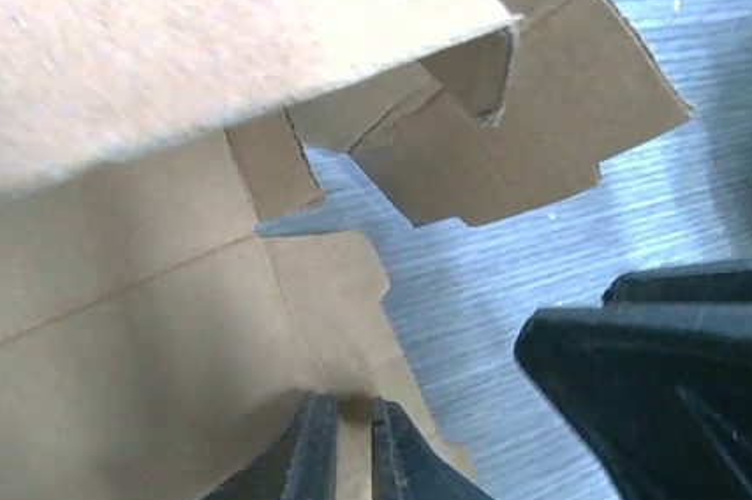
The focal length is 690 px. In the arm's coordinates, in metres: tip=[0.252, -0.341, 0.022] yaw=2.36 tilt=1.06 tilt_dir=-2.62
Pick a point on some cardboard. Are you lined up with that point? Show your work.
Cardboard: at (57, 330)
Going straight down, the gripper lands at: (334, 417)
Gap right in the picture ≈ -0.059 m
Gap up in the picture ≈ 0.016 m
Picture right, in the arm's axes = (cos(yaw), sin(yaw)) = (cos(2.36), sin(2.36)) = (-0.710, 0.704)
Picture up, in the arm's axes = (-sin(yaw), cos(yaw)) = (-0.704, -0.710)
Move = gap right × picture right + gap up × picture up = -0.059 × (-0.710, 0.704) + 0.016 × (-0.704, -0.710) = (0.031, -0.053) m
Goal = tip + move = (0.252, -0.341) + (0.031, -0.053) = (0.283, -0.394) m
Length of the move = √(0.031² + (-0.053)²) = 0.061 m
Lined up (within 0.02 m)? 0.061 ≥ 0.02, so no
